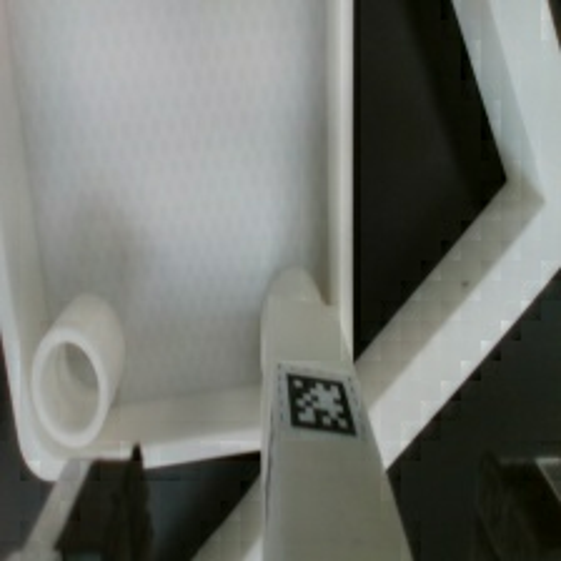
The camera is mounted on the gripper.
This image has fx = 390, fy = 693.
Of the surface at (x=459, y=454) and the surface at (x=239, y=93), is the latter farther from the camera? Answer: Nope
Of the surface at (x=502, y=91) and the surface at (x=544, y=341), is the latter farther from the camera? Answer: Yep
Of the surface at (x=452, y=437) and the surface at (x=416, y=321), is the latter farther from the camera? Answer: Nope
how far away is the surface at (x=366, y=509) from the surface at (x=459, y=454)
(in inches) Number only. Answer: 6.0
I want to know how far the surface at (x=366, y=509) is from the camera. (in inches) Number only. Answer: 3.9
